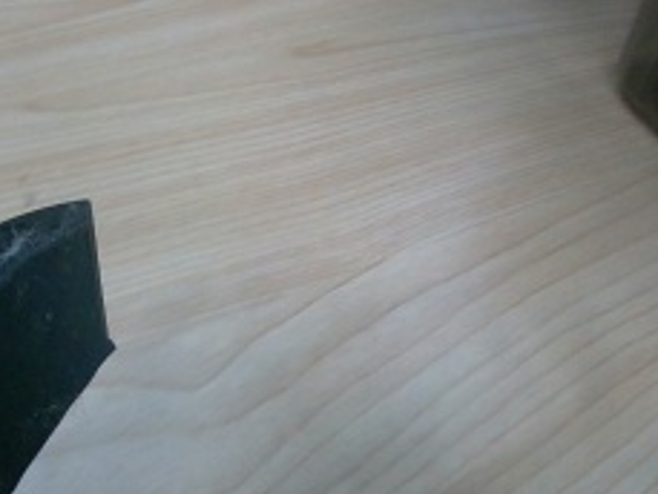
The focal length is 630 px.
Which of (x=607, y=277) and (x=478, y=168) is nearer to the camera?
(x=607, y=277)

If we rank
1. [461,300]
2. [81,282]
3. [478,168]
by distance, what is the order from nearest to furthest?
[81,282] < [461,300] < [478,168]

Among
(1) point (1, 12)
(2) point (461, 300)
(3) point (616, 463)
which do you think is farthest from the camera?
(1) point (1, 12)

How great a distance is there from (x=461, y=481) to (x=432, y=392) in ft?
0.07

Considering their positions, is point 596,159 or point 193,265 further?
point 596,159

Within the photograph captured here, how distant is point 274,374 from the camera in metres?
0.15

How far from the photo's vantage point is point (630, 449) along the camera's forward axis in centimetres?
14.5

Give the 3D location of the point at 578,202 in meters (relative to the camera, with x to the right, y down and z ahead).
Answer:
(0.077, -0.014, 0.190)

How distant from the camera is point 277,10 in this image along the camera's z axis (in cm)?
23.9

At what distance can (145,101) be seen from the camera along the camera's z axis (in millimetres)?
203

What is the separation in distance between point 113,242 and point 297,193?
0.173ft

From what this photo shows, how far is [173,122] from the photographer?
199 millimetres

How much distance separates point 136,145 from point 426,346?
0.11m

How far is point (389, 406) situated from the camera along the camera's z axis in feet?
0.48

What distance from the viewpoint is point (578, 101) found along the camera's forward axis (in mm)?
218

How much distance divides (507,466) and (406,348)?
0.04m

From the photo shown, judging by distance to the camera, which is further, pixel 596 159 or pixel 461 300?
pixel 596 159

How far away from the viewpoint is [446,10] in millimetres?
247

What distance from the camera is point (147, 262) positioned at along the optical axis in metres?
0.17

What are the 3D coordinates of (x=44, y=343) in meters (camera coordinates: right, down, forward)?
(-0.035, 0.012, 0.079)

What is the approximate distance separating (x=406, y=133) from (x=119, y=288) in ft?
0.33

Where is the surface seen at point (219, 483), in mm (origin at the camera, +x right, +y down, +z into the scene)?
(-23, 50, 135)

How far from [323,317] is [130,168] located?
75mm
